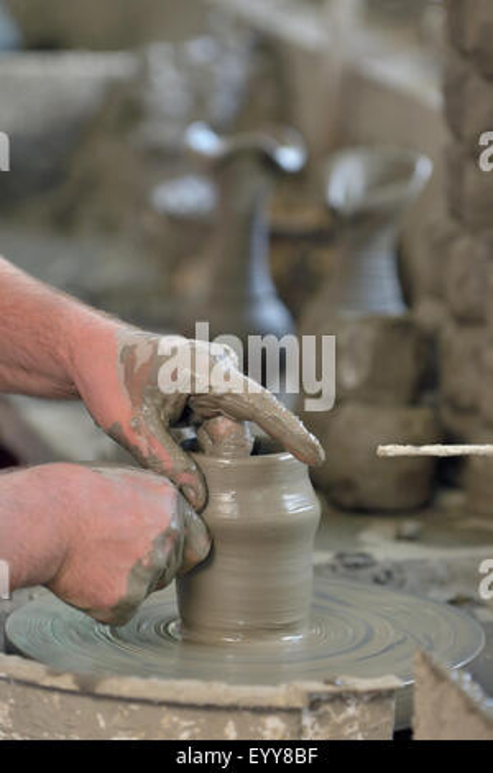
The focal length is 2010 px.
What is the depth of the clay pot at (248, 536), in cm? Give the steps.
Endpoints: (249, 455), (249, 636)
Actual size ≈ 11.1 cm
Size in the image = 636 − 455 = 181 px
Depth = focal length × actual size / size in the image = 2010 × 11.1 / 181 = 123.3 cm
